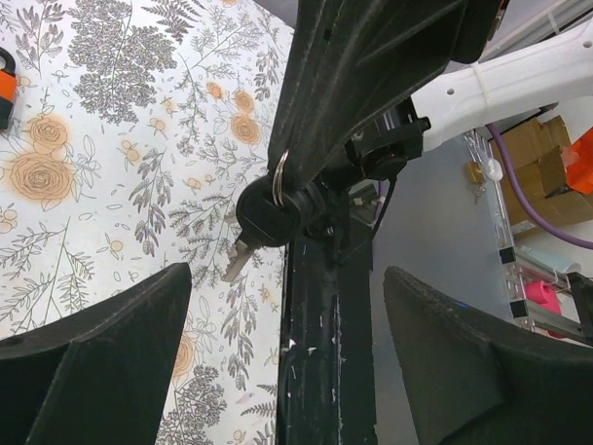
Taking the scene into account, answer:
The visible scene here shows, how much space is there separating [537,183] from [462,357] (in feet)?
7.116

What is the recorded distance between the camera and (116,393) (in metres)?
0.087

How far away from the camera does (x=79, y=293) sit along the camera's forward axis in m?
0.280

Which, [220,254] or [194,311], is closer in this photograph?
[194,311]

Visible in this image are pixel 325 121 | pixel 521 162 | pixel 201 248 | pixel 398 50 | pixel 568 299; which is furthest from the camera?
pixel 521 162

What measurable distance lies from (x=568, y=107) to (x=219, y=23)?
7.965 ft

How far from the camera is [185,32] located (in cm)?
44.2

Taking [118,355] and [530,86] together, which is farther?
[530,86]

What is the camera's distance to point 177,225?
350mm

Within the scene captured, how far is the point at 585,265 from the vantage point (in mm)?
1927

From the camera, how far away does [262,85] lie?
0.492 metres

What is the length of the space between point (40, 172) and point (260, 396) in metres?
0.262

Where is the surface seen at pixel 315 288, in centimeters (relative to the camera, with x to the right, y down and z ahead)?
(2.2, 7.4, 42.7)

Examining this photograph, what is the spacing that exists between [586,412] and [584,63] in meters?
0.403

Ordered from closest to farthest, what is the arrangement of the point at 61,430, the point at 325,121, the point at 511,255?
the point at 61,430, the point at 325,121, the point at 511,255

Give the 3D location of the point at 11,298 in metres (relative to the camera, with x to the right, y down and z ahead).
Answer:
(-0.195, 0.052, 0.254)

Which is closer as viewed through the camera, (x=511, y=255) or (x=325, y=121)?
(x=325, y=121)

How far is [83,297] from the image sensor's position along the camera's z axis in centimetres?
28.1

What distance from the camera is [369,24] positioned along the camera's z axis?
9.8 centimetres

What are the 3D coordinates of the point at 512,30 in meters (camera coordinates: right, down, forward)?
(0.374, -0.331, 0.663)

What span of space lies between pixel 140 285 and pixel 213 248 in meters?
0.250

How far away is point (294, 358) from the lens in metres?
0.380

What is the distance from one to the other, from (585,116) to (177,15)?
2.427 meters
